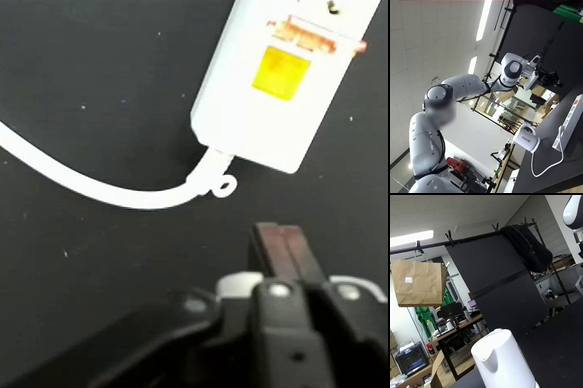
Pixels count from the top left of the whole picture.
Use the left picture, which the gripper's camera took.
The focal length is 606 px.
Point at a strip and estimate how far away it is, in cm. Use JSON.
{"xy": [250, 90], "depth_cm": 26.1}
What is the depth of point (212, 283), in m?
0.344
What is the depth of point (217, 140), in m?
0.269
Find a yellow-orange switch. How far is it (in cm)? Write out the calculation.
Position in the image: (282, 71)
Opposite edges: (272, 96), (290, 53)
Span in pixels = √((290 - 272)² + (96 - 53)²) = 47 px
Physical span ≈ 1.9 cm
Depth = focal length × physical span / span in pixels = 606 × 1.9 / 47 = 24.5 cm
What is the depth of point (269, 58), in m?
0.256
